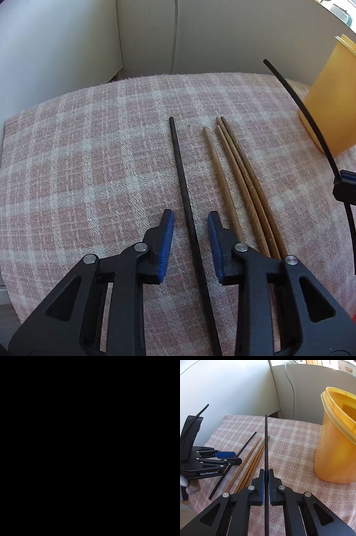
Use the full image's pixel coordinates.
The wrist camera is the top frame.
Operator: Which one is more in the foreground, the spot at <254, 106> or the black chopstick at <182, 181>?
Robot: The black chopstick at <182, 181>
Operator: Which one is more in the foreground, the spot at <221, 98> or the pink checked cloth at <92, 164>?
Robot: The pink checked cloth at <92, 164>
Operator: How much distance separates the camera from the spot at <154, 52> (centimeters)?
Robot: 37 cm
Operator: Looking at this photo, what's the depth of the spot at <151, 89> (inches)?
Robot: 6 in
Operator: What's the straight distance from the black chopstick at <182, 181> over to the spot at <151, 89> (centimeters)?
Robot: 11 cm
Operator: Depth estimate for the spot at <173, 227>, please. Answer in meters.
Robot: 0.10 m
